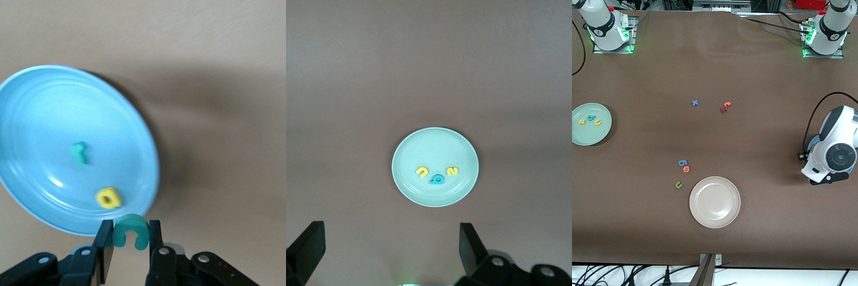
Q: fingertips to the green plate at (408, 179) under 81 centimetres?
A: yes
